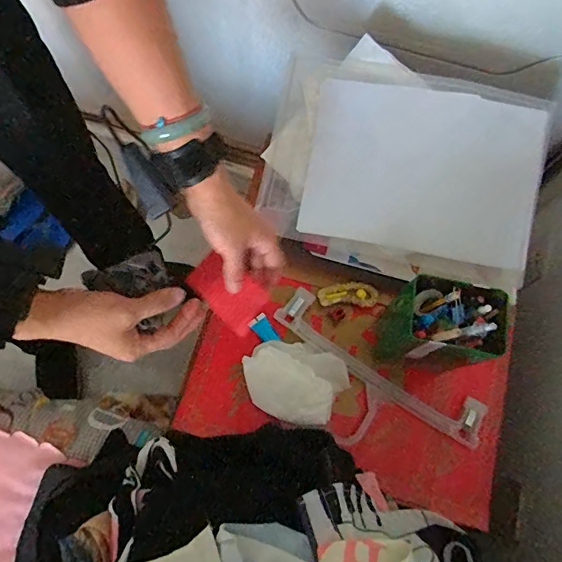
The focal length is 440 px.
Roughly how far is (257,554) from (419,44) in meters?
0.69

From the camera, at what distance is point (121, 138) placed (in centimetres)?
63.1

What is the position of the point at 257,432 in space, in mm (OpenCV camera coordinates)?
(-26, 168, 488)

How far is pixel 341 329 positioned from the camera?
0.59 m

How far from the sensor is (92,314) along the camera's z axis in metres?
0.38

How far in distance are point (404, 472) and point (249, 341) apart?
253 millimetres

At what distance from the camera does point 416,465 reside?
1.800ft

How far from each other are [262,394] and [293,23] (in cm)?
57.1

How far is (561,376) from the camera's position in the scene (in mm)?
934

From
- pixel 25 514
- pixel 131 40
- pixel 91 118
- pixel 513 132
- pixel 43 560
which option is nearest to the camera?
pixel 131 40

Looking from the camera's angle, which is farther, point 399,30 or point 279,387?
point 399,30

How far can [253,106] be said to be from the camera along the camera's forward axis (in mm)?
809

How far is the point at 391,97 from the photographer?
0.59 metres

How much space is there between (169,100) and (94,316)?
193 mm

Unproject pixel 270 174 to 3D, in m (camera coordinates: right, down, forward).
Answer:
(-0.014, -0.144, 0.597)

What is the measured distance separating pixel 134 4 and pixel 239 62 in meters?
0.47

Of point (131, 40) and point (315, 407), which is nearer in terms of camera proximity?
point (131, 40)

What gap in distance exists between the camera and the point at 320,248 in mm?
589

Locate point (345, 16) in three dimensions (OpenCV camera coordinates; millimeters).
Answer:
(97, -398, 662)

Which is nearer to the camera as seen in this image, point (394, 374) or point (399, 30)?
point (394, 374)

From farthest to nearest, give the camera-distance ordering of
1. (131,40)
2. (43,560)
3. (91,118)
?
(91,118)
(43,560)
(131,40)

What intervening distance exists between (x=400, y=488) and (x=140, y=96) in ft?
1.70

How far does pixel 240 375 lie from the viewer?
0.57 m
